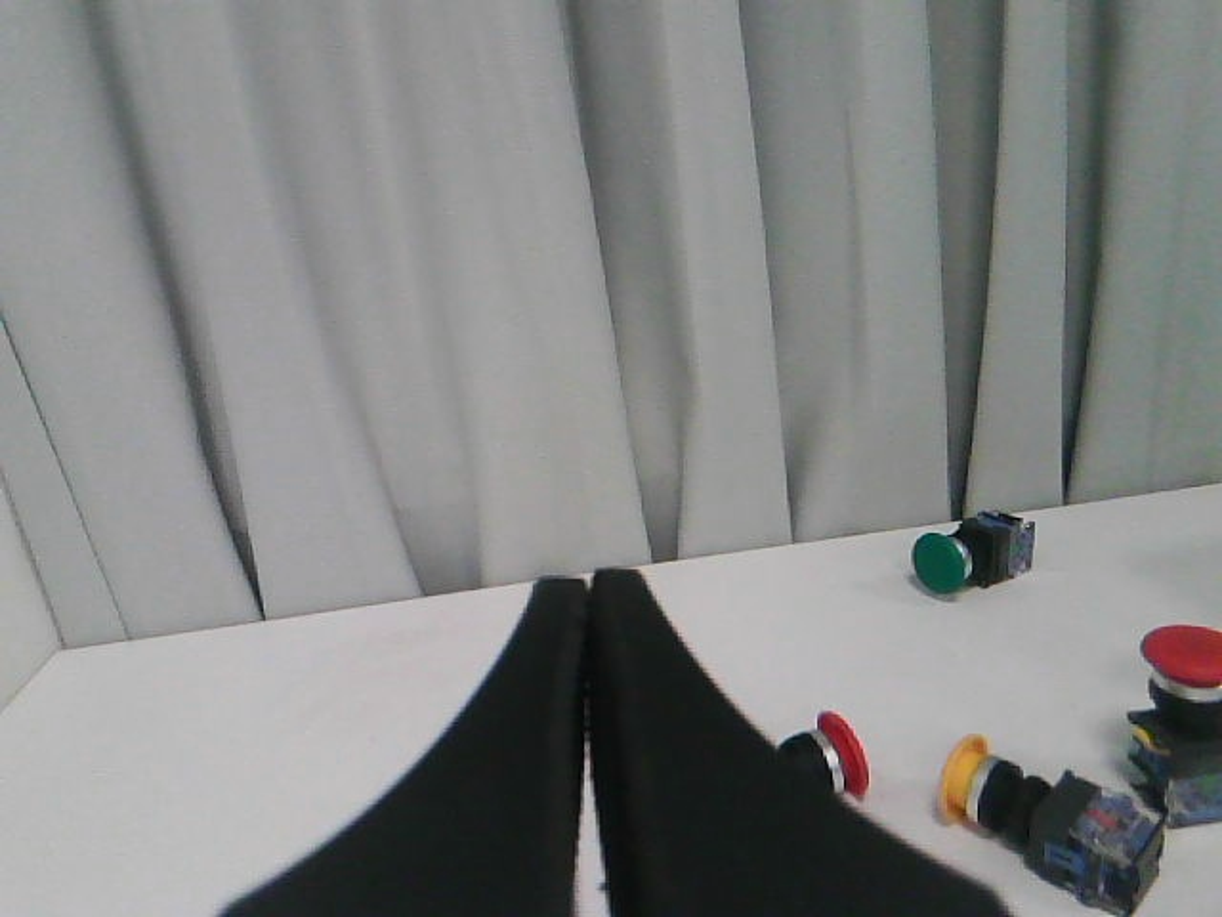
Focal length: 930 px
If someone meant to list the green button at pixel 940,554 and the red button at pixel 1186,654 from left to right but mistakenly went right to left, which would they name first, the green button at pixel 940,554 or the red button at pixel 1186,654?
the red button
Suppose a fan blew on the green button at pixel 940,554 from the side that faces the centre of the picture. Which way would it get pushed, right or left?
right
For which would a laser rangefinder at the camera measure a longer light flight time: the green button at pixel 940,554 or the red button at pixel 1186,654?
the green button
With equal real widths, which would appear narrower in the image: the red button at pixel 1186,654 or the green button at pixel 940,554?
the green button
